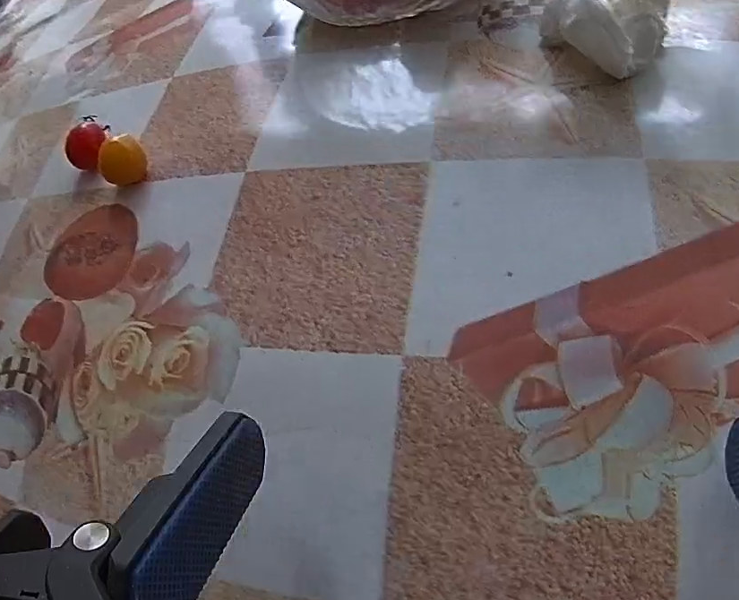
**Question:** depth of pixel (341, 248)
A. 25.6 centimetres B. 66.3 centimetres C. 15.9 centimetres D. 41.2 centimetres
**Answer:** C. 15.9 centimetres

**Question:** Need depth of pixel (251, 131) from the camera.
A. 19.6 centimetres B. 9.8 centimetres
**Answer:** A. 19.6 centimetres

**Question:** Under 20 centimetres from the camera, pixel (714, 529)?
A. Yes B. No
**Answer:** A. Yes

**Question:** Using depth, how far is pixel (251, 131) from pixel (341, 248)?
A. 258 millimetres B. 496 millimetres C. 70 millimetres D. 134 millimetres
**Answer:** C. 70 millimetres

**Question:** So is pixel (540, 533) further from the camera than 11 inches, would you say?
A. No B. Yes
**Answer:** A. No

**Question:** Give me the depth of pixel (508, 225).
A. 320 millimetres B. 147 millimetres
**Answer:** B. 147 millimetres

